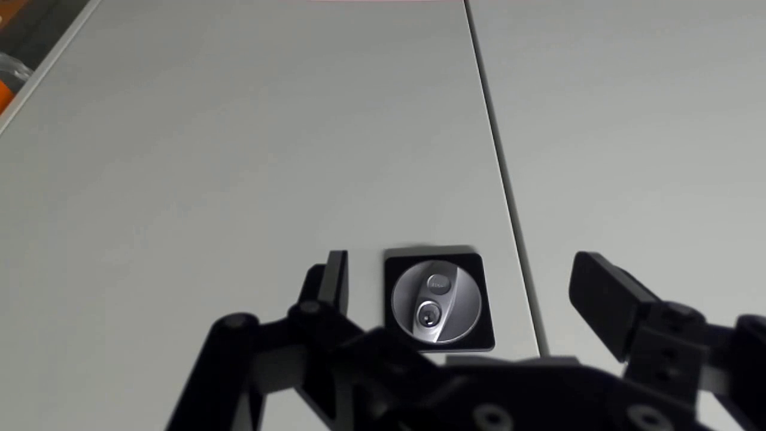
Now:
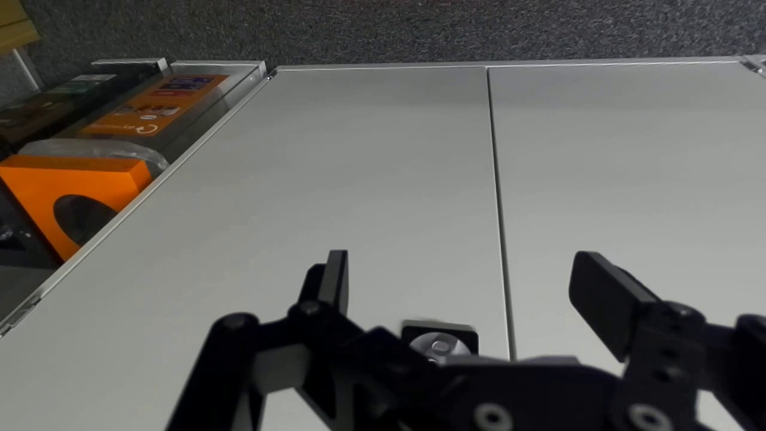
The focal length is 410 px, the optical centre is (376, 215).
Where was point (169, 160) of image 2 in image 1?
[30, 64]
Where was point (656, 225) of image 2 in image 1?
[677, 85]
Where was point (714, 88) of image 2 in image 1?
out of view
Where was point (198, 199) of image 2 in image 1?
[84, 116]
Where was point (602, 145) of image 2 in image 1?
out of view
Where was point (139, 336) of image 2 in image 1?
[35, 320]
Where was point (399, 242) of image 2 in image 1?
[364, 144]
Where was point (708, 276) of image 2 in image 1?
[746, 144]
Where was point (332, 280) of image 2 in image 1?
on the gripper
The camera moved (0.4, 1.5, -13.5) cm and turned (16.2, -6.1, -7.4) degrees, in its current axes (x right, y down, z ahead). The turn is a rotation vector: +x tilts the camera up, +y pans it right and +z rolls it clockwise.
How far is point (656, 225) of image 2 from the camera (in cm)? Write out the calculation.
In image 1: (677, 85)
Lens distortion: small
Corrected for the turn = (677, 85) rotated by (-16.2, 6.1, 7.4) degrees = (745, 243)
Parallax in x = 745 - 656 = 89 px
Pixels from centre = 745 - 376 = 369 px
Depth = (focal length · move right - pixels from centre · move ahead) / parallax = (410 · 0.4 - 369 · (-13.5)) / 89 = (164 - (-4981.5)) / 89 = 5145.5 / 89 = 57.8 cm
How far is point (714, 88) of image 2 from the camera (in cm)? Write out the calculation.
In image 1: out of view, so can't triangulate
Depth ≈ 90.2 cm
